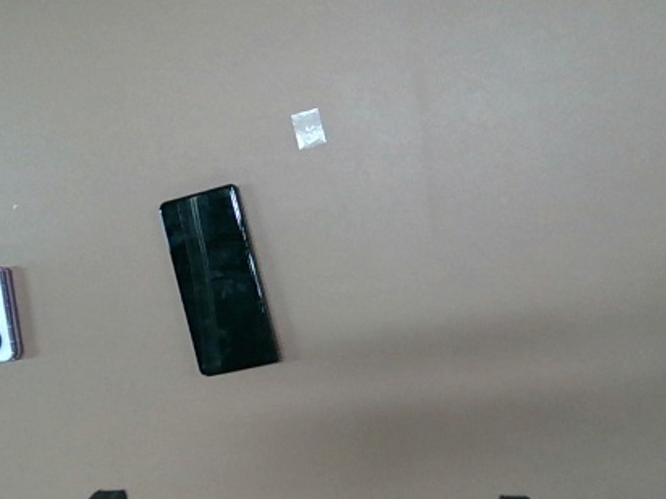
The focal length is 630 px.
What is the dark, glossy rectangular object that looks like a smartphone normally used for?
Calls, messages and apps

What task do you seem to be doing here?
I can't tell for sure, but I may be about to pick up one of the items on the flat brown surface.

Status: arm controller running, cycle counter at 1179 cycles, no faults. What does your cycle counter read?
The cycle counter reads 1179 cycles.

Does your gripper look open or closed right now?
It looks open

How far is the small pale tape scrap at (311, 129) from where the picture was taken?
Looks like 525 millimetres.

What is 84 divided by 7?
84 divided by 7 is 12.

